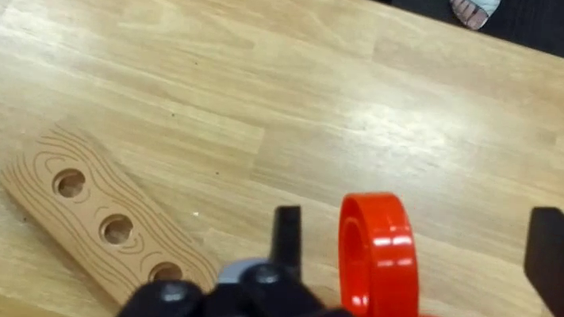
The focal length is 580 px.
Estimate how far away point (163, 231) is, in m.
0.24
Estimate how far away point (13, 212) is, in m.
0.25
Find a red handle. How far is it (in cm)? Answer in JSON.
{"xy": [377, 262], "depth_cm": 16.6}
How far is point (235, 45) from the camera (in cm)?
28.9
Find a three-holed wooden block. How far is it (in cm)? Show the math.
Location: (70, 187)
Edge pixels: (75, 260), (143, 192)
Size in the image = √((143 − 75)² + (260 − 192)²) = 96 px
Physical size ≈ 3.8 cm
Distance = focal length × physical size ÷ size in the image = 580 × 3.8 ÷ 96 = 23.0 cm
